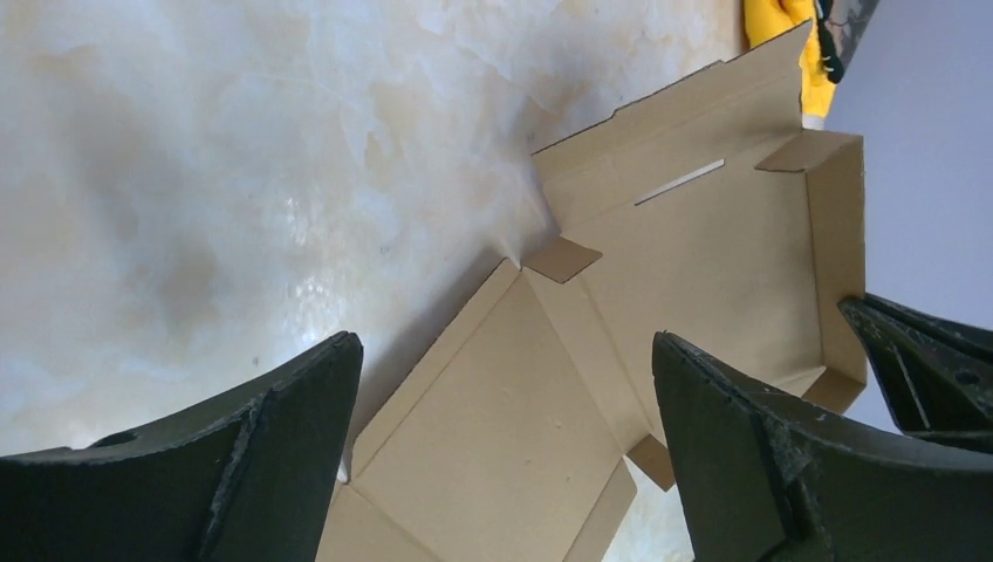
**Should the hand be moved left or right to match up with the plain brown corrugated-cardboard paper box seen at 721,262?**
right

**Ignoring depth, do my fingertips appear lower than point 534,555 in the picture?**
no

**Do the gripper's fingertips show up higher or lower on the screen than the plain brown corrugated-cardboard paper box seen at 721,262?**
lower

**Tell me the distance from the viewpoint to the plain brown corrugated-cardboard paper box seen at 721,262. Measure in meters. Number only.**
0.29

